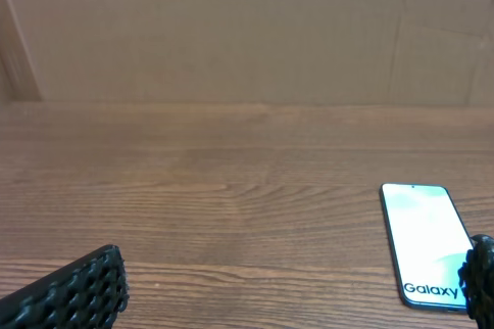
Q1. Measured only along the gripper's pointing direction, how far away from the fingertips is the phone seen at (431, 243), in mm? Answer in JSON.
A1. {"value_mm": 169}

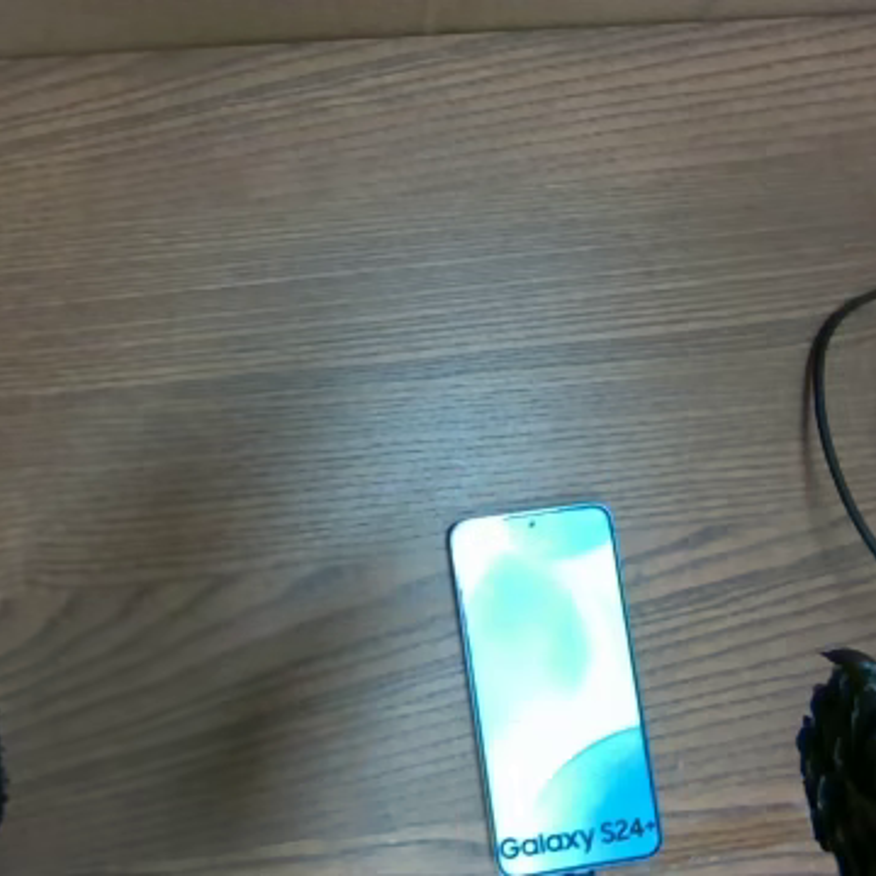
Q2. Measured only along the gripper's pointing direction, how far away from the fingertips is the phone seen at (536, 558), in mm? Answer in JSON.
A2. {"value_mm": 227}

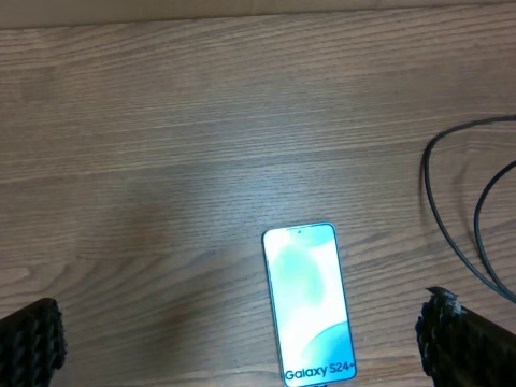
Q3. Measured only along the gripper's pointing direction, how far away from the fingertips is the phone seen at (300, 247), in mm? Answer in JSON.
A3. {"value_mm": 226}

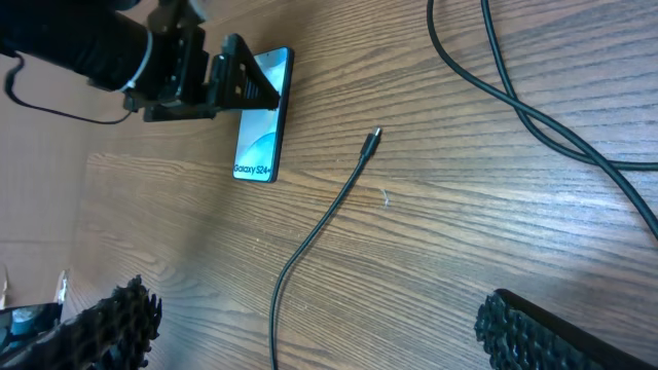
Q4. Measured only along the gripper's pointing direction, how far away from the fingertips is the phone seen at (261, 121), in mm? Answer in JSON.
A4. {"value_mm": 309}

